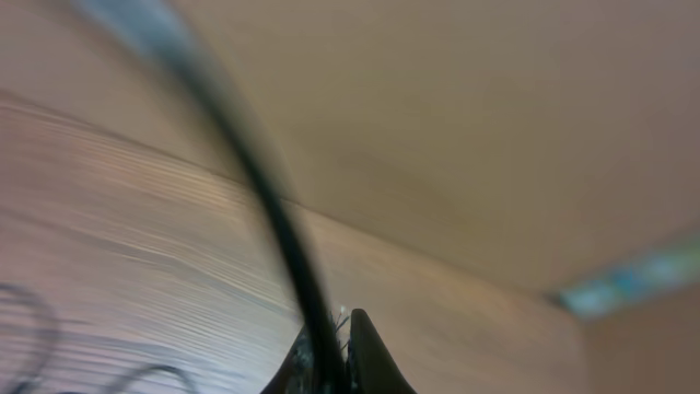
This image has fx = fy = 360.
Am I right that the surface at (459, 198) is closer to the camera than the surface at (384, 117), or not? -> No.
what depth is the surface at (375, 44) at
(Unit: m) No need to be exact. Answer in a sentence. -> I'd say 0.35 metres.
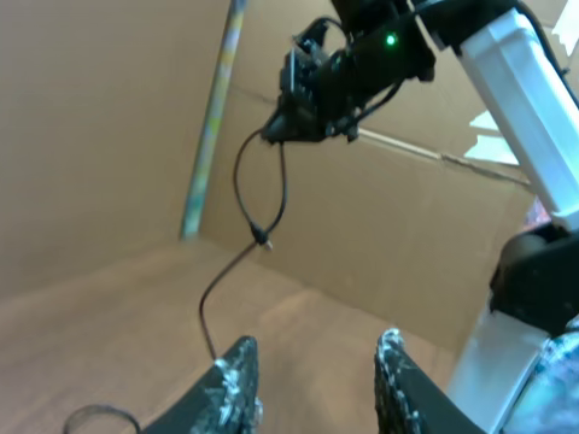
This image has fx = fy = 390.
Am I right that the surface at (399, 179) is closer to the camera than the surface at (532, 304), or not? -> No.
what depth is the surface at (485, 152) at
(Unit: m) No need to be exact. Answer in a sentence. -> I'd say 0.83 metres.
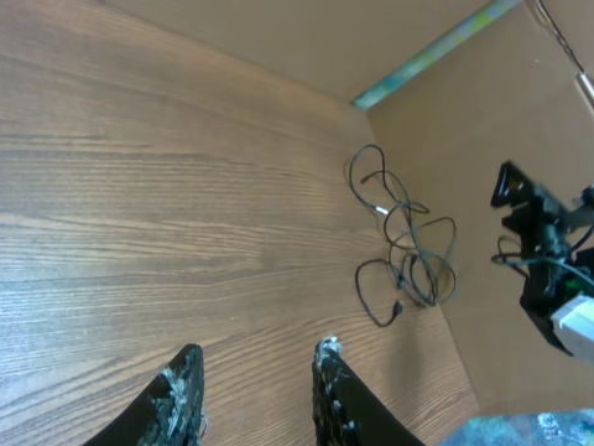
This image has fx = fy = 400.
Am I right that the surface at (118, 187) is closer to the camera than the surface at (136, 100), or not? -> Yes.
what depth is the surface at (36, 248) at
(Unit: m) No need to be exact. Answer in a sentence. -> I'd say 0.40 metres.
